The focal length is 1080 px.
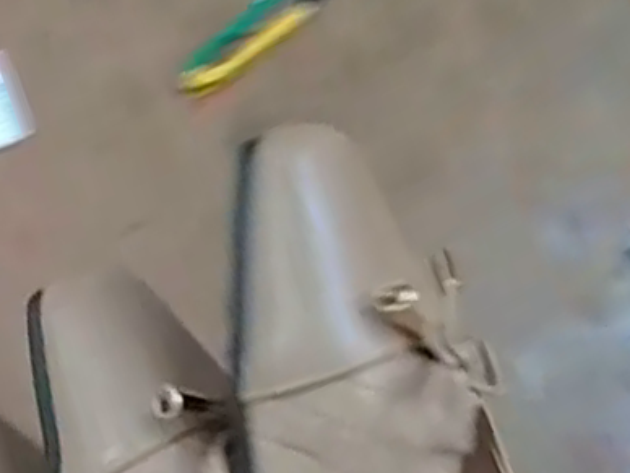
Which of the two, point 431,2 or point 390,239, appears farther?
point 431,2

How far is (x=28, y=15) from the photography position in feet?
1.716

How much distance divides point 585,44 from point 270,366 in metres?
0.343

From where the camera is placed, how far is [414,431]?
224mm

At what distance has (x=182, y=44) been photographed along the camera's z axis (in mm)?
519

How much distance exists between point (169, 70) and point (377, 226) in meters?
0.279

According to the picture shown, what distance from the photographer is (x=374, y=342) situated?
0.749 ft

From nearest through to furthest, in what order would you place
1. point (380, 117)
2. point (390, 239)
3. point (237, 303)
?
1. point (237, 303)
2. point (390, 239)
3. point (380, 117)

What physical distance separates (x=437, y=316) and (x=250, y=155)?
63 mm

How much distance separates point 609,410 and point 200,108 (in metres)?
0.225

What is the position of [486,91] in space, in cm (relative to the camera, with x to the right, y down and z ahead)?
(7.8, -6.6, 50.2)

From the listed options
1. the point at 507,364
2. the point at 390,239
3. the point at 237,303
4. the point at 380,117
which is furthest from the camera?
the point at 380,117

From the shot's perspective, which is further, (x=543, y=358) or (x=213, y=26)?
(x=213, y=26)

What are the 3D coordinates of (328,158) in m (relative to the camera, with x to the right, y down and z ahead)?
(0.003, -0.018, 0.248)

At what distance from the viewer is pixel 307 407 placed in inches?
8.79

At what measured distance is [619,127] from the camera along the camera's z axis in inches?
19.95

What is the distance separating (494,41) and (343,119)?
8.1cm

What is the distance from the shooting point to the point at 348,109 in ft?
1.634

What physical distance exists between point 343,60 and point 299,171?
0.915 ft

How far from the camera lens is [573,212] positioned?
1.589 feet

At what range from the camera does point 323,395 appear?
22.3cm

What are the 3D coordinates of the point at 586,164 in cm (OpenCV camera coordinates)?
(12.2, -3.2, 49.6)
